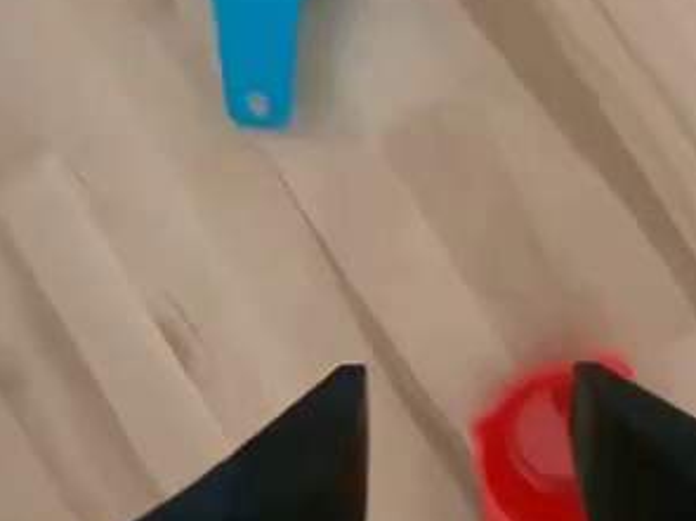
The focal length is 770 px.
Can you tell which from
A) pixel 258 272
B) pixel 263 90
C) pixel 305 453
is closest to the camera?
pixel 305 453

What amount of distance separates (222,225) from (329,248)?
0.175 feet

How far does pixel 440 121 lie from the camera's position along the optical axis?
35.5cm

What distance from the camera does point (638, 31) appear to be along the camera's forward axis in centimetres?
33.8

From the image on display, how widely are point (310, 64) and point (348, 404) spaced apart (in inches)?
11.63

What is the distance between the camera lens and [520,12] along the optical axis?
346 mm

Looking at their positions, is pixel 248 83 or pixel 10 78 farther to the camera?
pixel 10 78

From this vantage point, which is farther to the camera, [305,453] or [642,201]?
[642,201]

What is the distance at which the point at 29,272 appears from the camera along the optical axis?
1.285ft

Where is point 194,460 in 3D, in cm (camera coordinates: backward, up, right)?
(-38.4, -9.9, -7.5)

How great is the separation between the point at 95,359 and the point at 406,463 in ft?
0.534

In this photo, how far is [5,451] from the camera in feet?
1.311

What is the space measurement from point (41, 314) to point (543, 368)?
0.249 meters

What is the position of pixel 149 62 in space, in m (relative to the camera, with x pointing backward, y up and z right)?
(-0.376, 0.096, -0.095)

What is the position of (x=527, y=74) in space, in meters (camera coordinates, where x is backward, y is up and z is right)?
(-0.347, 0.086, 0.083)

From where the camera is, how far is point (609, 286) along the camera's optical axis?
34.7 centimetres

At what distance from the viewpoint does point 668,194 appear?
1.117 ft

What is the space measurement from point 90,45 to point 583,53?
0.236 metres

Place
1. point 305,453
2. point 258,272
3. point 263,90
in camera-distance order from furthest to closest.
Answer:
point 258,272 > point 263,90 > point 305,453

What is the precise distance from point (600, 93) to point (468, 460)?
183 millimetres

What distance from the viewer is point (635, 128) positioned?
0.341m

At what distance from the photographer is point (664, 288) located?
34.3 cm

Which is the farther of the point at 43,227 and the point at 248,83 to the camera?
the point at 43,227
